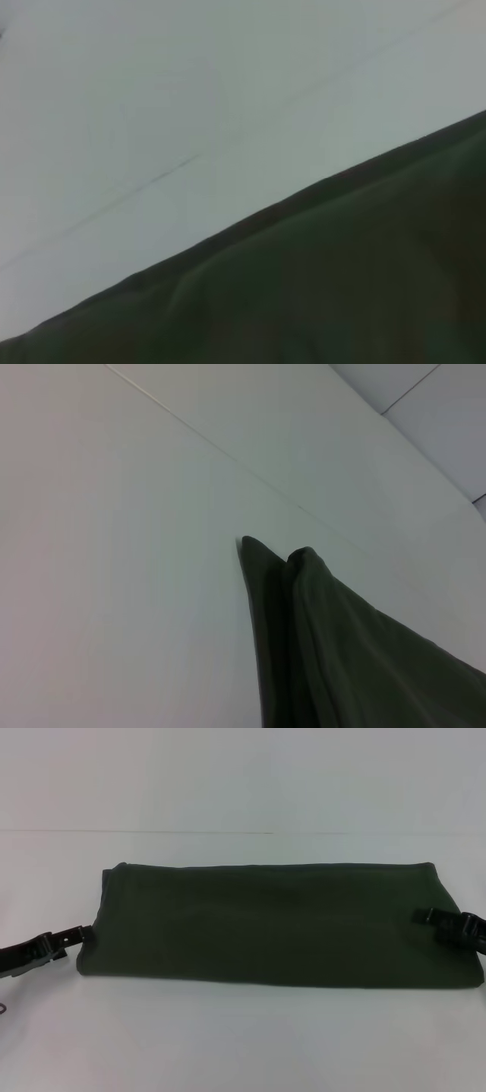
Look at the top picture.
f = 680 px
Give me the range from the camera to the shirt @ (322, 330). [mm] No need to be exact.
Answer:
about 303mm
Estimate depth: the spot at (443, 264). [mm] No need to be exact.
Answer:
about 269mm
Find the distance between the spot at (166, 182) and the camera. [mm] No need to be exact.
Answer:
about 479mm
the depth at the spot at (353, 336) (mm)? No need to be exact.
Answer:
about 288mm
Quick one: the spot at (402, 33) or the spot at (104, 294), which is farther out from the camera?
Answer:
the spot at (104, 294)
